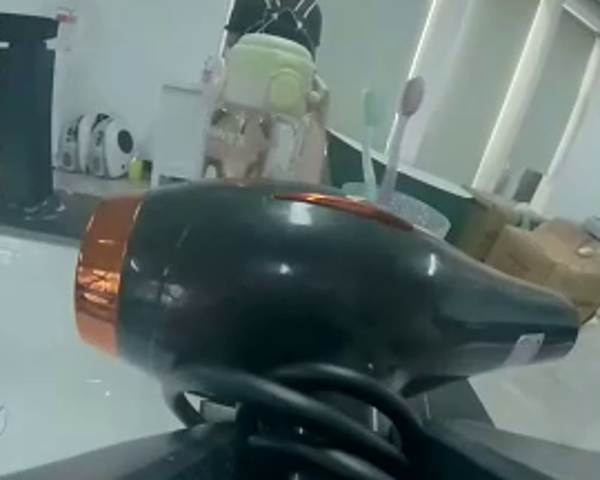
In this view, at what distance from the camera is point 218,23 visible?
2.33m

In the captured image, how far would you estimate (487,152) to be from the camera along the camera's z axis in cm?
293.4

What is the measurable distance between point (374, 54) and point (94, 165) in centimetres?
239.6

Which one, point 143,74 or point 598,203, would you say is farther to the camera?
point 598,203

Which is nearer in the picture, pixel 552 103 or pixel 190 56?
pixel 190 56

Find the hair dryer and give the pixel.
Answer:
(301, 278)

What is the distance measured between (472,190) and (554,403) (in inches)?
72.90

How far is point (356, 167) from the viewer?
7.077ft

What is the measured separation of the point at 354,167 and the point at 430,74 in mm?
1282

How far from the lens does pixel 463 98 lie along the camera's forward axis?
2708mm

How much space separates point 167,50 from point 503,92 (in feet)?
9.62

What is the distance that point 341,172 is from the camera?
2.31m

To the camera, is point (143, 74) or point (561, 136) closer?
point (143, 74)

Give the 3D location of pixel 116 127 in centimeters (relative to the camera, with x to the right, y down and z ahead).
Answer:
(-137.9, -84.3, 234.5)

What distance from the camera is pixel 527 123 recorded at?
2.83 m

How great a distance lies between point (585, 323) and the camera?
198.5 cm

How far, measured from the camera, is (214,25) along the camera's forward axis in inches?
91.95

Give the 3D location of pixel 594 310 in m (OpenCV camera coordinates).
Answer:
(2.104, 0.490, 1.849)
